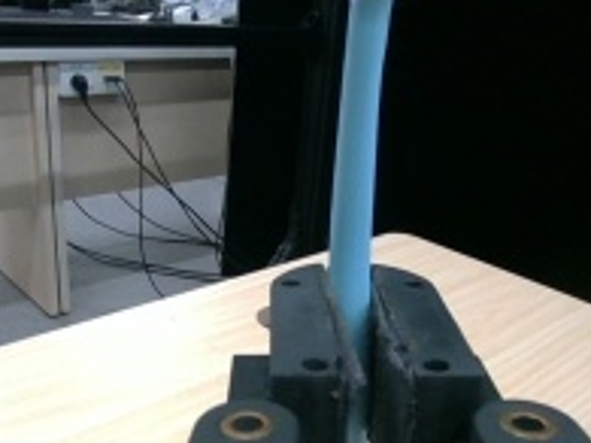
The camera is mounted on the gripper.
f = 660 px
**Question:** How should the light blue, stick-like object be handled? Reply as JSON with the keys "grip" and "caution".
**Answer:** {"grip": "hold it firmly from both sides of its narrow shaft", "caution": "avoid squeezing too hard or bending it, and keep it from slipping or twisting"}

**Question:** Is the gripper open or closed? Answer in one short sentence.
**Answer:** The gripper is closed around a light blue, stick-like object.

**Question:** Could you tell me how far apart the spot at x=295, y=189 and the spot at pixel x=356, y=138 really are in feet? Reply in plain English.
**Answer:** ~4.9 ft

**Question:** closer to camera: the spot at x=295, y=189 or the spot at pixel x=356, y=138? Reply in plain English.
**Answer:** The spot at pixel x=356, y=138 is nearer.

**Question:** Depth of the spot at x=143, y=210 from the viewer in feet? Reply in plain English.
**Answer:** 7.2 ft.

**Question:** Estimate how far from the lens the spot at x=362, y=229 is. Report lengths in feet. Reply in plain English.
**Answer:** Depth: 0.3 ft.

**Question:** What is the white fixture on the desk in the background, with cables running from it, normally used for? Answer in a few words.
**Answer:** Supplying electrical power

